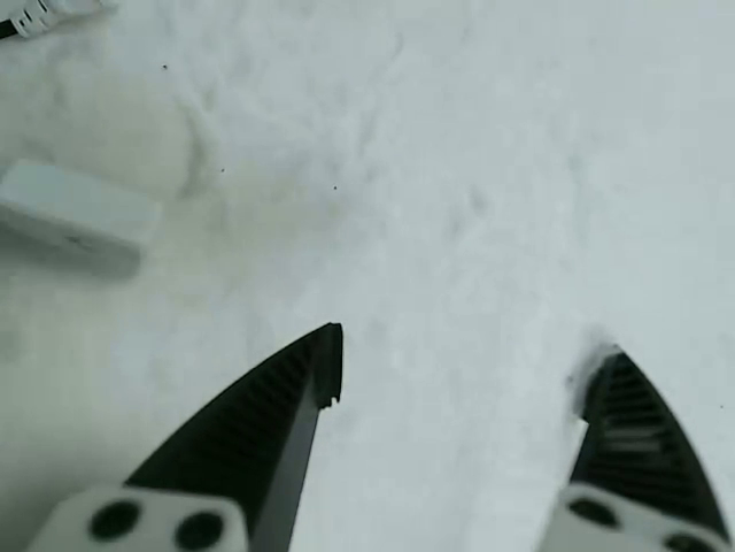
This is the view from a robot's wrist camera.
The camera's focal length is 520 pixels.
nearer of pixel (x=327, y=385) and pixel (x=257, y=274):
Pixel (x=327, y=385).
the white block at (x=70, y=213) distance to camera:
20.3 centimeters.
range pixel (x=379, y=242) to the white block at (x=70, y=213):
12.1 centimeters.
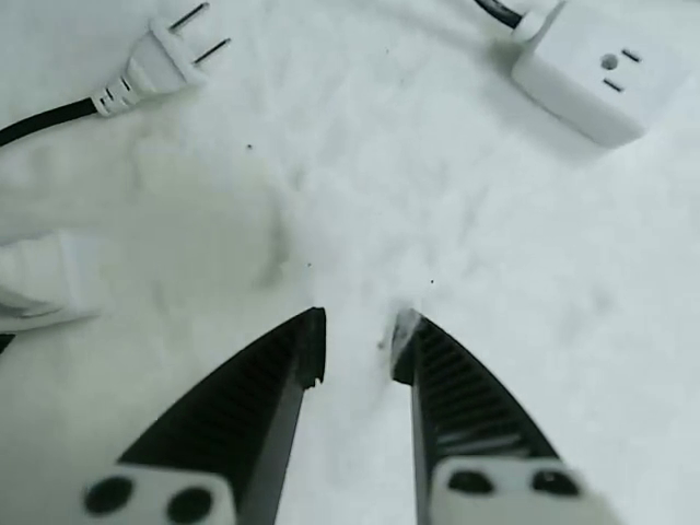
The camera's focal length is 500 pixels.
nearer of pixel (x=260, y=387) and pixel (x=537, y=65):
Pixel (x=260, y=387).
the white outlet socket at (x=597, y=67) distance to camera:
16.2 centimeters.
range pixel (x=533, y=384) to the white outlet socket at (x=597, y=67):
10.9 centimeters.
